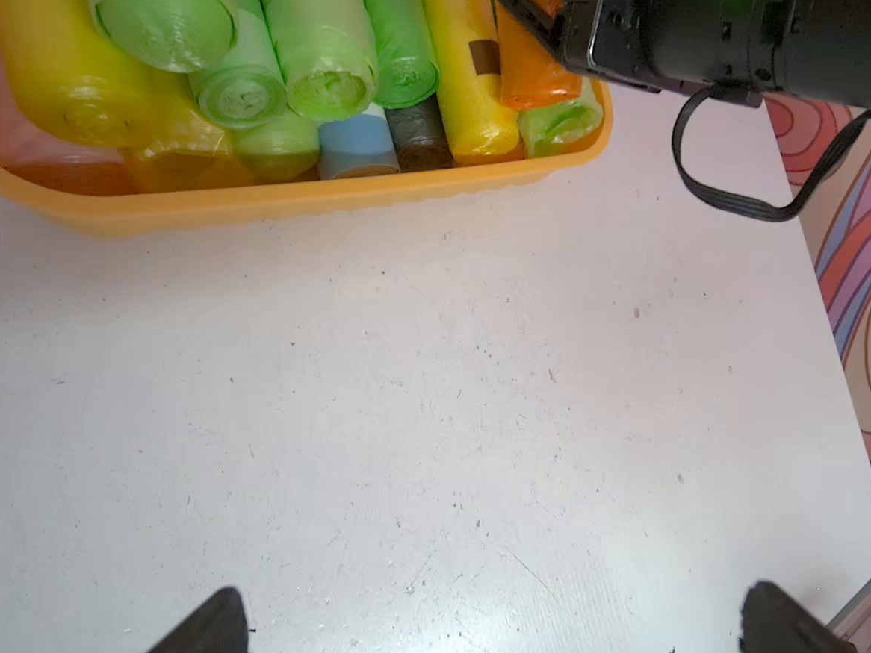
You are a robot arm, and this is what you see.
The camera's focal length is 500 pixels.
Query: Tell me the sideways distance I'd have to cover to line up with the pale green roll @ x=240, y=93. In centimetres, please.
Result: 11.0 cm to the left
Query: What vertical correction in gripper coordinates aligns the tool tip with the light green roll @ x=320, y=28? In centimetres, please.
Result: 10.1 cm up
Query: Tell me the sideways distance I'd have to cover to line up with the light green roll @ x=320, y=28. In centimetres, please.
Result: 7.6 cm to the left
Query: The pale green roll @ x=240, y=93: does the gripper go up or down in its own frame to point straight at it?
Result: up
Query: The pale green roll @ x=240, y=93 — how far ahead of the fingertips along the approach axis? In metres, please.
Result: 0.181 m
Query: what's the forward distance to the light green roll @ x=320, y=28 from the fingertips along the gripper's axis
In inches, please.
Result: 7.8 in
